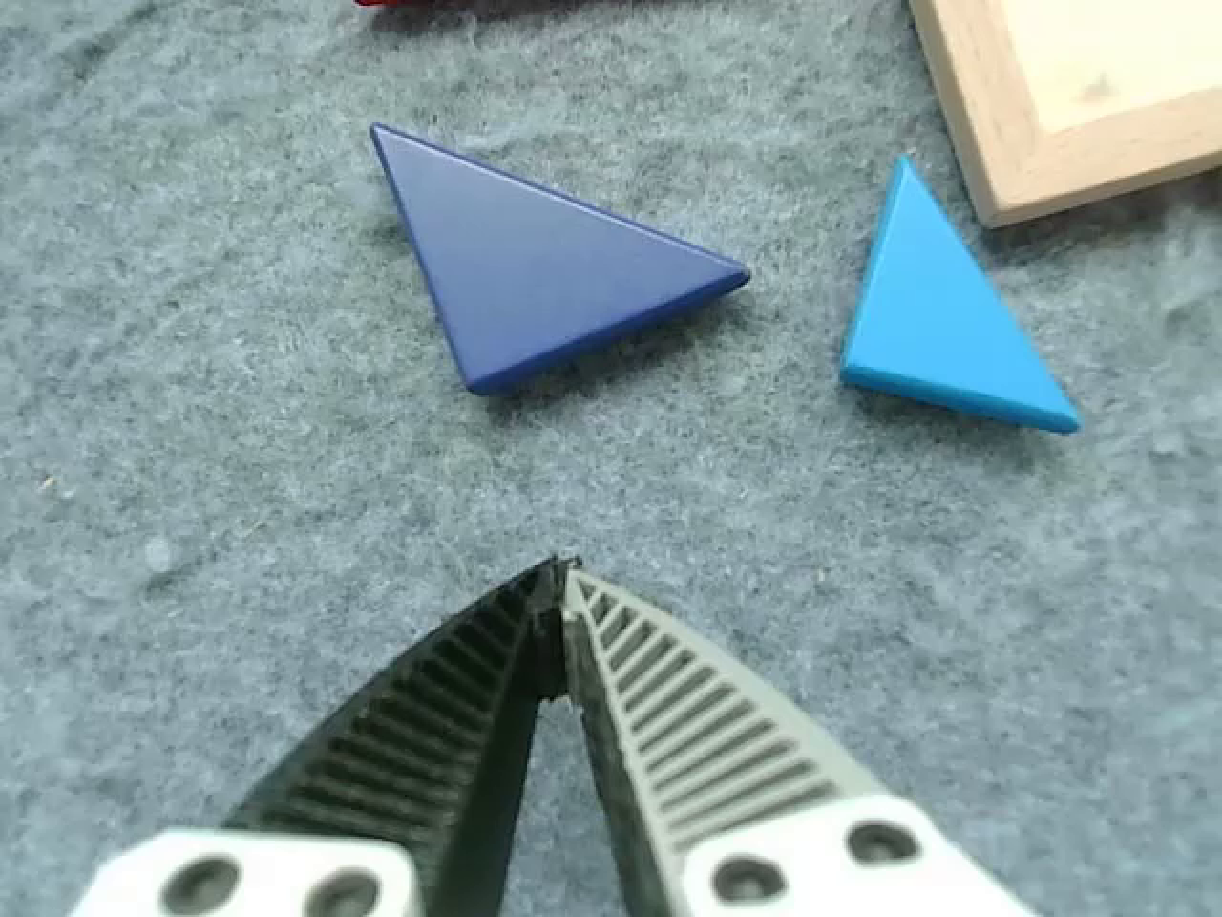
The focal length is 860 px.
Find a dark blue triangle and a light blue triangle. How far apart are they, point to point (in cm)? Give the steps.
Dark blue triangle: pixel (537, 276), depth: about 13.1 cm
Light blue triangle: pixel (936, 339), depth: about 12.3 cm
Difference across the image: about 5.8 cm
Depth difference = 13.1 - 12.3 = 0.8 cm
Distance = sqrt(difference across the image^2 + depth difference^2) = sqrt(5.8^2 + 0.8^2) = 5.9 cm
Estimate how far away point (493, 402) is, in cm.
14.0
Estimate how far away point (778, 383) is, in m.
0.134
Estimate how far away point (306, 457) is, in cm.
14.3
